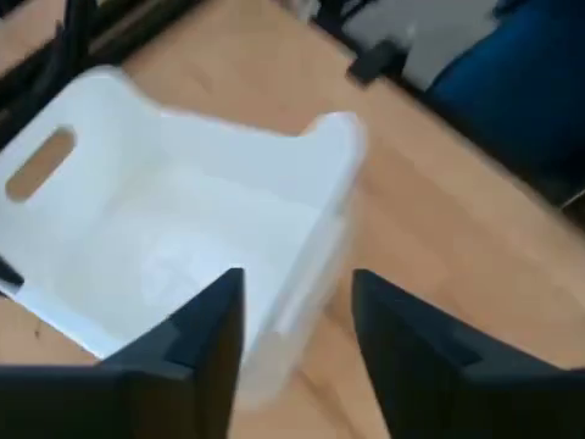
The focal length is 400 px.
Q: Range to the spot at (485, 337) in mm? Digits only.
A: 69
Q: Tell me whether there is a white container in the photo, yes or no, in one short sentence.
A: Yes, there is a white container in the photo.
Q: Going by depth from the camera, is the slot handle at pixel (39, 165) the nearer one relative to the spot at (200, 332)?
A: No.
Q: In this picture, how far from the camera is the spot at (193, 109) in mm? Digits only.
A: 398
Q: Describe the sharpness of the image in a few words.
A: Blurry, with visible motion blur
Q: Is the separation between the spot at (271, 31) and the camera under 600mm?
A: Yes.
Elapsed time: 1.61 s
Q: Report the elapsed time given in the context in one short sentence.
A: The elapsed time is 1.61 s.
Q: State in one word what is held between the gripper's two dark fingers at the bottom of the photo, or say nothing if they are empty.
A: Nothing
